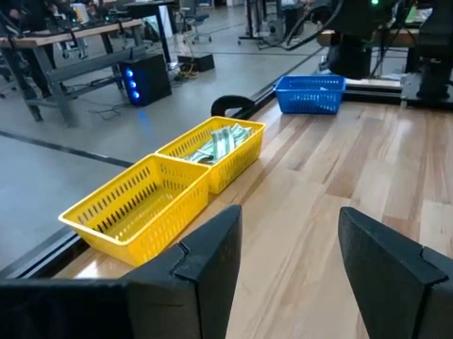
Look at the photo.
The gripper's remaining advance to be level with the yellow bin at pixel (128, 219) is 10.6 in.
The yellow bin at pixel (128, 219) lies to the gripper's left.
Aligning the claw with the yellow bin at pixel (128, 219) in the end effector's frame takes 7.8 in to the left and 5.7 in down.
